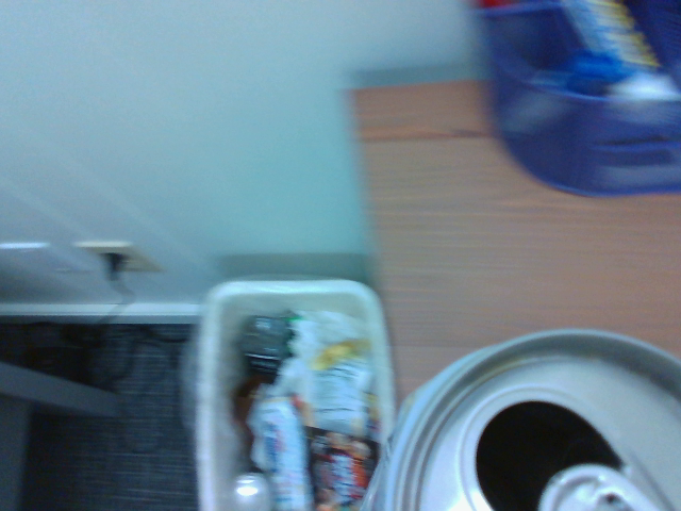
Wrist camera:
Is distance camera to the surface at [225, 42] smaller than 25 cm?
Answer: No
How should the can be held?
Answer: Grip it gently around its sides and keep it upright, since it's open and could spill or dent.
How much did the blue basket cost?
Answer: I can't tell the blue basket's price from the photo.
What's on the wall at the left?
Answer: It's a power outlet with a dark plug in it.
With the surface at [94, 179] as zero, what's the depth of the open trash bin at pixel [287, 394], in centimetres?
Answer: 16.7
